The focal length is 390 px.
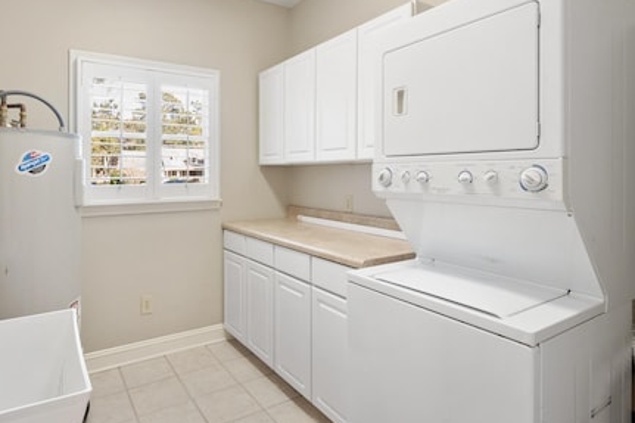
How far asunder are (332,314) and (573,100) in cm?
132

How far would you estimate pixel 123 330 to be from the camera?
2.66 m

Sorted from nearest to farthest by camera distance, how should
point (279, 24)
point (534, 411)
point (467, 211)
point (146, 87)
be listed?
point (534, 411) < point (467, 211) < point (146, 87) < point (279, 24)

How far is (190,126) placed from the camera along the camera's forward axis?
2.83m

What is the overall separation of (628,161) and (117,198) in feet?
8.81

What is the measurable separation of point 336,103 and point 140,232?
1628 millimetres

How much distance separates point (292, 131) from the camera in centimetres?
278

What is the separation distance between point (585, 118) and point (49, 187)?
6.90 feet

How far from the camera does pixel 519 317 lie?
1.17 metres

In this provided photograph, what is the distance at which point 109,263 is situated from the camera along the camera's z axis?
102 inches

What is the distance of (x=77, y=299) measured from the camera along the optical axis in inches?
76.6

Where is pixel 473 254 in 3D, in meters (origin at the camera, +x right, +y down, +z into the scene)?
(0.58, 0.16, 1.56)

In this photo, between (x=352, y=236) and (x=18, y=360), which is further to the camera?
(x=352, y=236)

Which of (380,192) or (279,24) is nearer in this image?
(380,192)

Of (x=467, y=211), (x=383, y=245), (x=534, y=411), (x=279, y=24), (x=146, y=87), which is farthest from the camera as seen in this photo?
(x=279, y=24)

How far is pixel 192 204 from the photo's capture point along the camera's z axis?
2.88 m

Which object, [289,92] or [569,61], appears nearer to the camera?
[569,61]

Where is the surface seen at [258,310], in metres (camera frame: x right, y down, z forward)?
(-0.40, 0.65, 2.60)

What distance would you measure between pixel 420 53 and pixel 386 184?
1.67 feet

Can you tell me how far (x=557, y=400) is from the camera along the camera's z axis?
1141mm

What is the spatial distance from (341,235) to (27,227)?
5.67ft

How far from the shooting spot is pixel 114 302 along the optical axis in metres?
2.61

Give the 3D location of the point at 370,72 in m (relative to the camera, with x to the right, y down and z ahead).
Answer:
(0.28, -0.76, 2.13)
